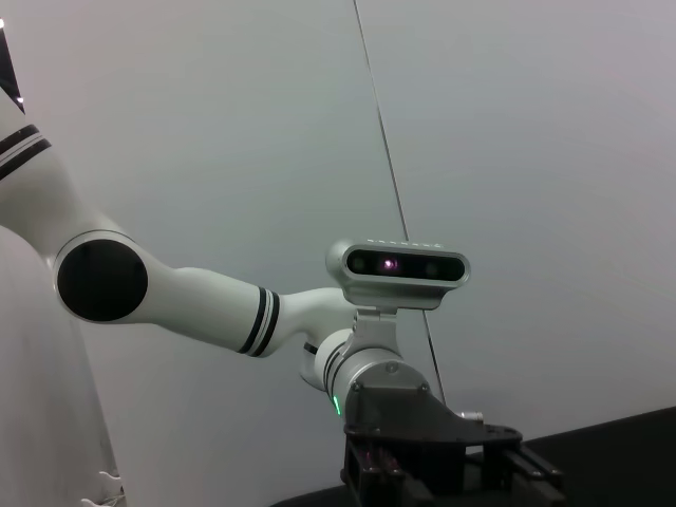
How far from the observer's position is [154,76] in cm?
73.2

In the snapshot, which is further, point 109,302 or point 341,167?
point 341,167

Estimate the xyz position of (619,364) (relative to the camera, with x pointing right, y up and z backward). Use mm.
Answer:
(319, -128, -751)

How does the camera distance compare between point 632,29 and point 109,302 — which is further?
point 632,29

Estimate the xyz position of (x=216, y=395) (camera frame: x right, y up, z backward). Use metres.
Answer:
(-0.149, -0.162, -0.740)

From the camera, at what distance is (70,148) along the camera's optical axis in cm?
73.0

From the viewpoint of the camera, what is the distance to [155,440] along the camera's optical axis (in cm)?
73.7

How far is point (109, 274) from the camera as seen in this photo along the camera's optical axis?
0.459 meters

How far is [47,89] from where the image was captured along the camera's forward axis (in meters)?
0.728

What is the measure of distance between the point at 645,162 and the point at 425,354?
341 mm

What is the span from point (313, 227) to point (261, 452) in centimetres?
26.6

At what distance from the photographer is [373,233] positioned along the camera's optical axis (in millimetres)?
743

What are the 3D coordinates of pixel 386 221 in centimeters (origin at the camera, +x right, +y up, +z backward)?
(4.8, 4.0, -74.4)

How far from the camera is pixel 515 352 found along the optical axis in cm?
74.8

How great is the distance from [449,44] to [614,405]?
1.507ft

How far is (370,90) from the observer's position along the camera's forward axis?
0.742 metres

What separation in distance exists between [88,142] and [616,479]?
670 millimetres

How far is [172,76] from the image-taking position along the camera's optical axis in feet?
2.403

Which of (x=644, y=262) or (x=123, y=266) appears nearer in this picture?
(x=123, y=266)

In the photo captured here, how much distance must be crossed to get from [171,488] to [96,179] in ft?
1.190

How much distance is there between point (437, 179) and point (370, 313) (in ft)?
1.024
